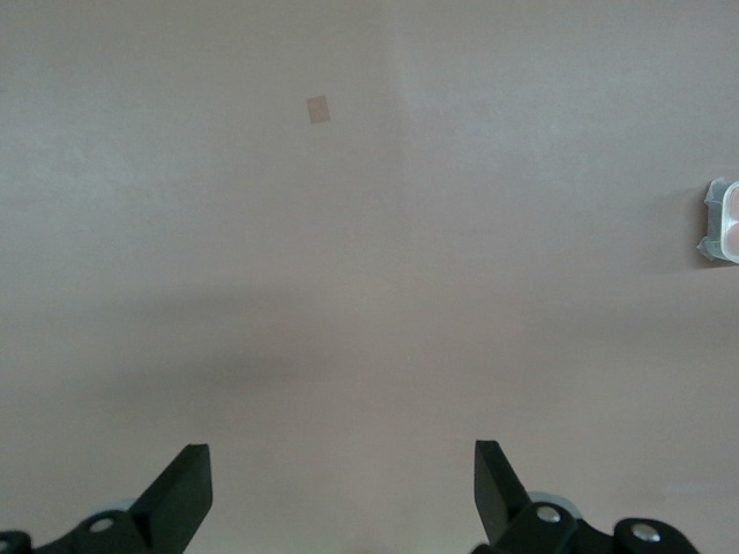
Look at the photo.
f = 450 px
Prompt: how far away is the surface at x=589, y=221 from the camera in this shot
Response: approximately 56 cm

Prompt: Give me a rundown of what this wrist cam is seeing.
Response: It's mostly a plain, pale greyish-beige surface with two dark gripper fingers poking in at the bottom. A small tan square sits on the surface toward the top, and a translucent container with pinkish round contents is cut off at the right edge. Nothing is between the fingers.

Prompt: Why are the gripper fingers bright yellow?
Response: They aren't yellow, they're black or very dark.

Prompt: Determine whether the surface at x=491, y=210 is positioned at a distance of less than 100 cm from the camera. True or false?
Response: true

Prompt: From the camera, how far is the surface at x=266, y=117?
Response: approximately 54 cm

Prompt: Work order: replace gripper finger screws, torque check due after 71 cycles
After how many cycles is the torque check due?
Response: It's due after 71 cycles.

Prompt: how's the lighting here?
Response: Soft and fairly dim, with diffuse shadows

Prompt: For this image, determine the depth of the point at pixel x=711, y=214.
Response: approximately 56 cm

